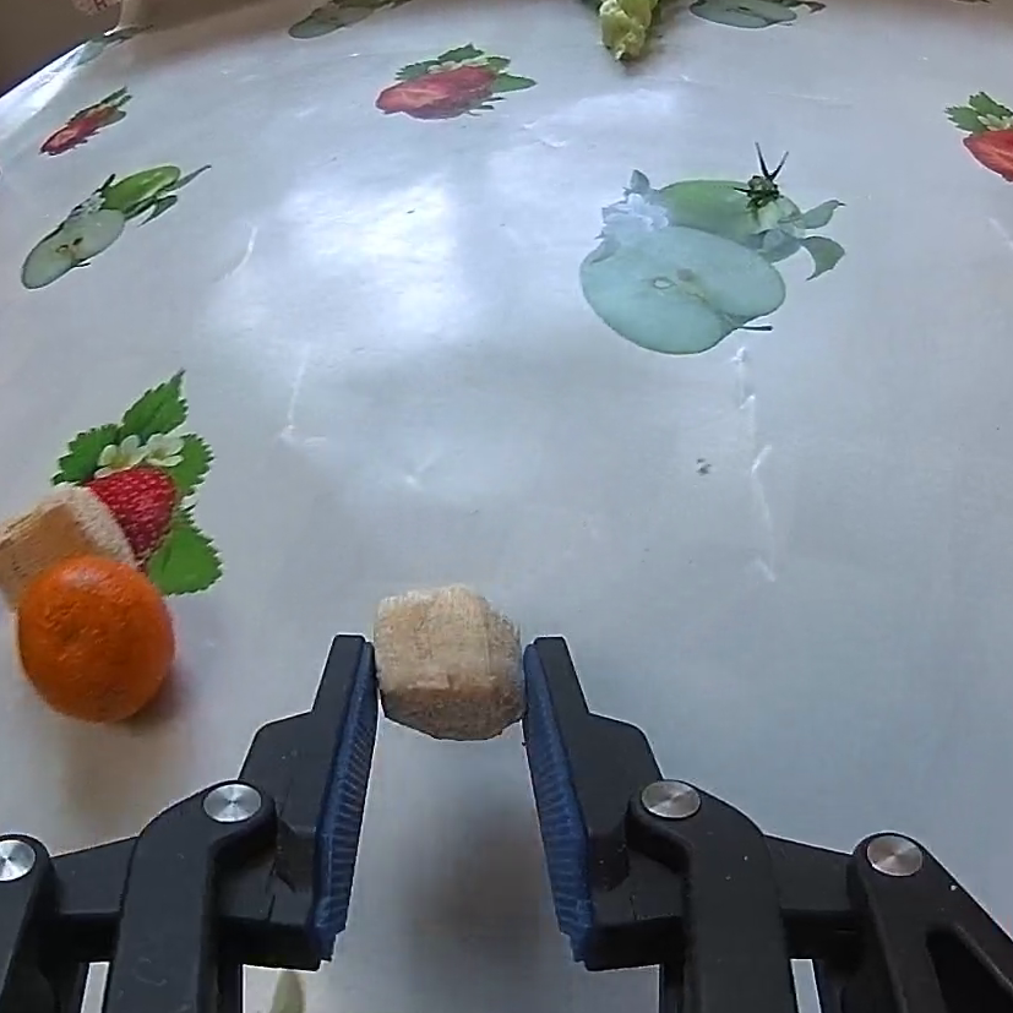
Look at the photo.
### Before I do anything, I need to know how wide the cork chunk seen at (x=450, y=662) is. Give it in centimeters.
That'd be about 2.3 centimeters.

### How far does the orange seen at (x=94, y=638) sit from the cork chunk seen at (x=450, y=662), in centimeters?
Around 7.8 centimeters.

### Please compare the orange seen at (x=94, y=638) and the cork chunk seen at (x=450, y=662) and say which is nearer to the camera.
Closer: the cork chunk

